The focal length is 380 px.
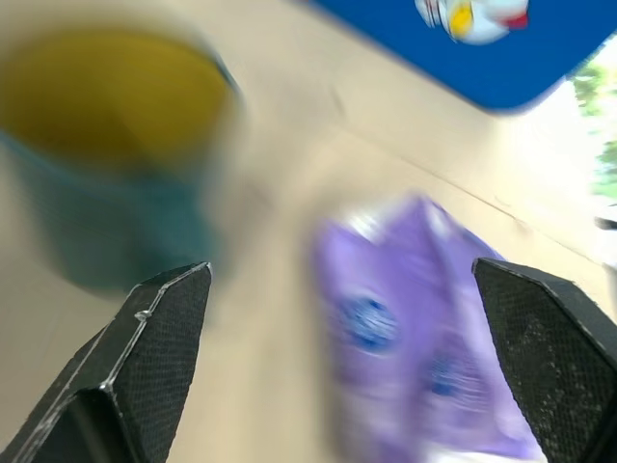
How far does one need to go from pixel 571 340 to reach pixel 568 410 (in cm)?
1.3

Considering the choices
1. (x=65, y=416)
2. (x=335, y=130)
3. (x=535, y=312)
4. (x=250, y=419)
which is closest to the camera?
(x=65, y=416)

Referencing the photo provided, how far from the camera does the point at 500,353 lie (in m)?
0.088

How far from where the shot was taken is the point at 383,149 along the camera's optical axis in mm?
254

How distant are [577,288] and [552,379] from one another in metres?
0.018

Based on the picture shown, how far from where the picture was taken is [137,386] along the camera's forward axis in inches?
2.46

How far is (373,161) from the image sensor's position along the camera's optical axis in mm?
243

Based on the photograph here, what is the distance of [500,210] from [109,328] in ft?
0.912

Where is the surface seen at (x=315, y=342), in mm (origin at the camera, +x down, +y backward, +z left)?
(48, -163, -5)

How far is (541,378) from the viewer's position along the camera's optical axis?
73 millimetres

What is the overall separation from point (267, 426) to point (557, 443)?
98 mm

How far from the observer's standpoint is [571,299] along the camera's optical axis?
68 millimetres

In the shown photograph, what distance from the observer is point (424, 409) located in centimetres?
15.5

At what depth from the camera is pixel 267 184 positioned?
0.651 ft

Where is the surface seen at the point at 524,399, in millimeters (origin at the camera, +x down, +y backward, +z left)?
(35, -78, -46)

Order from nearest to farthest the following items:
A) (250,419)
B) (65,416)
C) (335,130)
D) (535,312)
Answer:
(65,416)
(535,312)
(250,419)
(335,130)

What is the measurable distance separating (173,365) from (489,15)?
31.9 cm

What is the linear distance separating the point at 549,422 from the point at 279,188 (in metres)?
0.154

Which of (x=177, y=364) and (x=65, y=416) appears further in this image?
(x=177, y=364)

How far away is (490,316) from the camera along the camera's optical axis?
9.3cm

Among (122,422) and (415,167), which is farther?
(415,167)

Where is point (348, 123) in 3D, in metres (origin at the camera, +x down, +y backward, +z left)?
(-0.072, -0.254, -0.030)
